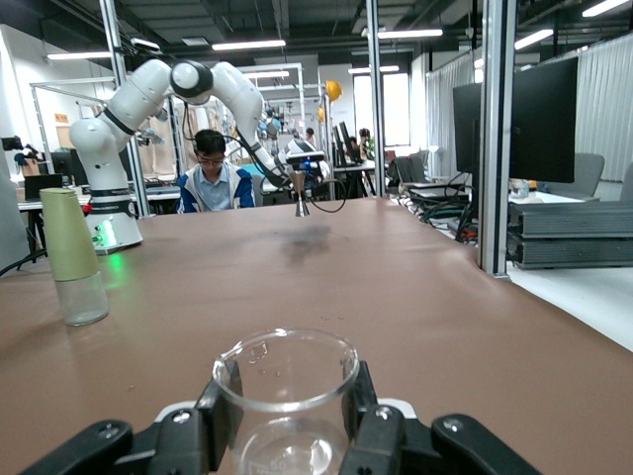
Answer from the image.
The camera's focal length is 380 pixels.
<question>Which side of the frame, left or right, would you cut away to lose the cup while keeping the bottle at (69,241)?</question>
<answer>Right</answer>
<question>In the camera's image, would moving the bottle at (69,241) straight to the right head it toward the cup?</question>
<answer>Yes</answer>
